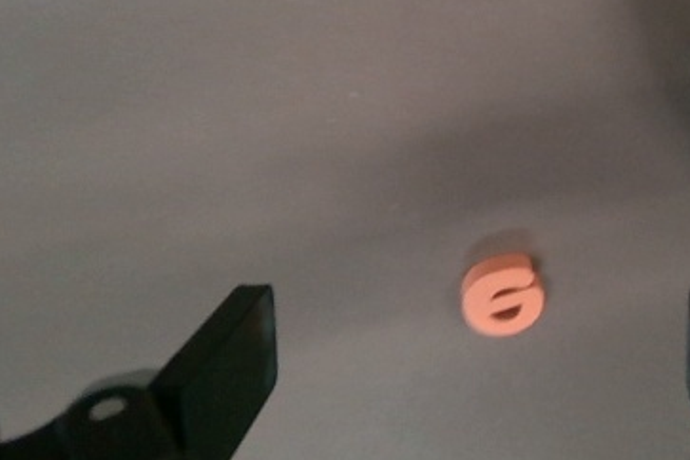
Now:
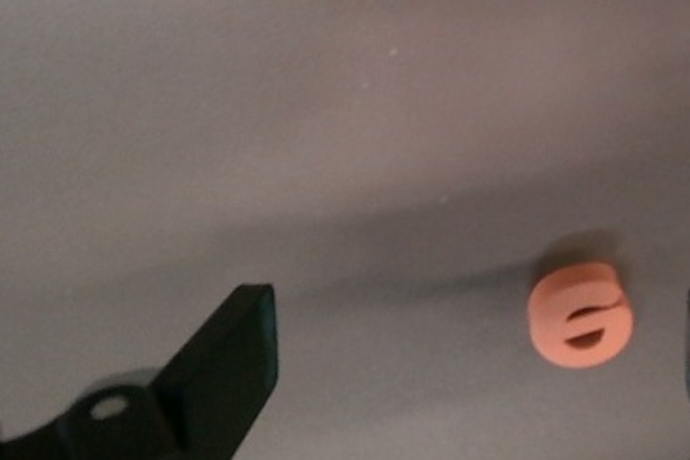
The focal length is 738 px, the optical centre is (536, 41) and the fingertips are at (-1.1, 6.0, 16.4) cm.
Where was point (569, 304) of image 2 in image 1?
[494, 286]
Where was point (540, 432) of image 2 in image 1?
[470, 388]
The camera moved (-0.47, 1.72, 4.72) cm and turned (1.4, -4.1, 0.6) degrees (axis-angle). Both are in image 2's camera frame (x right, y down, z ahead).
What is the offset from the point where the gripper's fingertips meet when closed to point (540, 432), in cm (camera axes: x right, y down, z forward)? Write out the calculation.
In image 1: (470, 388)
Lens distortion: small
Without the rotation = (470, 388) rotated by (-1.4, 4.1, -0.6) degrees = (526, 409)
Parallax in y = 409 - 432 = -23 px
Pixels from centre = 409 - 41 = 368 px
Depth = (focal length * move down - pixels from centre * move ahead) / parallax = (738 * 1.72 - 368 * 4.72) / (-23) = (1269.36 - 1736.96) / (-23) = -467.6 / (-23) = 20.3 cm
Right of the camera = (x - centre x) * depth / focal length = (540 - 536) * 20.3 / 738 = 0.1 cm
Down from the camera = (y - centre y) * depth / focal length = (432 - 41) * 20.3 / 738 = 10.8 cm
Offset = (right, down, depth) - fingertips = (0.1, 10.8, 20.3) - (-1.1, 6.0, 16.4) = (1.2, 4.8, 3.9) cm
Between the fingers? no
